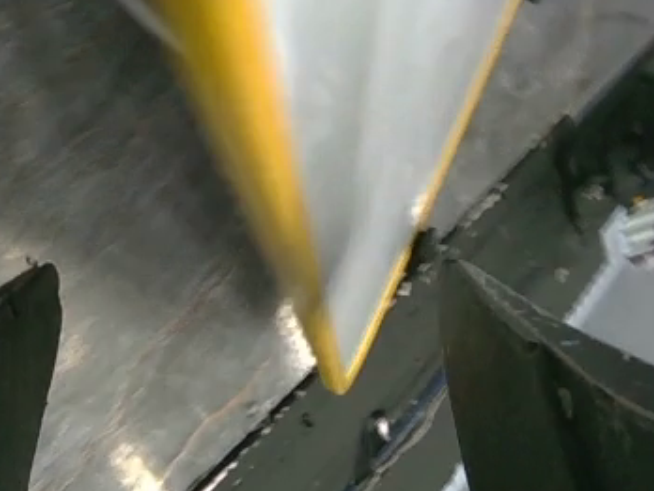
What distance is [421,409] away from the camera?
372mm

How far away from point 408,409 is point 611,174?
20.5 centimetres

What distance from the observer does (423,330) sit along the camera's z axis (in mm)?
367

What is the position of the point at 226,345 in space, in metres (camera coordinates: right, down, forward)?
(-0.038, 0.037, 0.275)

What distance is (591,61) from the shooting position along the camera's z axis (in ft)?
1.516

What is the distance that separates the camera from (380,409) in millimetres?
349

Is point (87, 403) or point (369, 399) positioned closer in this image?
point (87, 403)

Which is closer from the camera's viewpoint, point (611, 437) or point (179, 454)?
point (611, 437)

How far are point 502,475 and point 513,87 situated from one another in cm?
31.7

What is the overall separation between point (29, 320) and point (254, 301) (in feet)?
0.523

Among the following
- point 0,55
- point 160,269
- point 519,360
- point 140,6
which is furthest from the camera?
point 160,269

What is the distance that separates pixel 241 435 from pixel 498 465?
184mm

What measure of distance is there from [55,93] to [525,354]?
16.3 centimetres

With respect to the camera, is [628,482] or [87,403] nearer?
[628,482]

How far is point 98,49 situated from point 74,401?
11.1cm

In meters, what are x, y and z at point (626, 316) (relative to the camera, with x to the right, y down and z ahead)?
(0.210, 0.049, 0.544)

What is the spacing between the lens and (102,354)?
0.237 m

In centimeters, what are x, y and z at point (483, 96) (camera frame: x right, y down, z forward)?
(8.0, -7.6, 38.0)

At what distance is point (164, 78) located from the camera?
0.782 ft

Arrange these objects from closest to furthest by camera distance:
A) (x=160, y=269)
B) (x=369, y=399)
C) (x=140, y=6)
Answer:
(x=140, y=6), (x=160, y=269), (x=369, y=399)

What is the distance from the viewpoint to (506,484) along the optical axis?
115mm

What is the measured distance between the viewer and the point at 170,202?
24.8 cm

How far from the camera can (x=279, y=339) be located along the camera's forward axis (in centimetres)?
29.6
